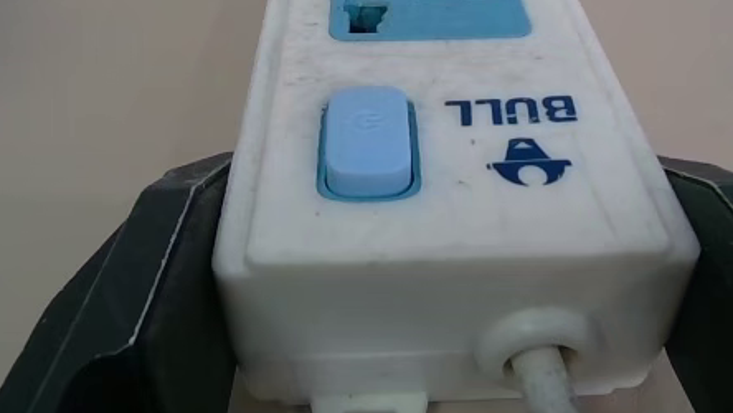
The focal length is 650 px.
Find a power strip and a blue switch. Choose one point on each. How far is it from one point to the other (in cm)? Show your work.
Power strip: at (449, 202), depth ≈ 7.5 cm
Blue switch: at (365, 146), depth ≈ 7.8 cm
Difference across the image ≈ 1.2 cm
Depth difference = 7.8 − 7.5 = 0.3 cm
Total distance = √(difference across the image² + depth difference²) = √(1.2² + 0.3²) = 1.2 cm
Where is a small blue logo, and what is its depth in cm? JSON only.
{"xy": [522, 152], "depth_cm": 8.1}
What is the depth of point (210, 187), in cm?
7.9
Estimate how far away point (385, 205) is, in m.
0.07
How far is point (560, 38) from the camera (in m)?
0.10
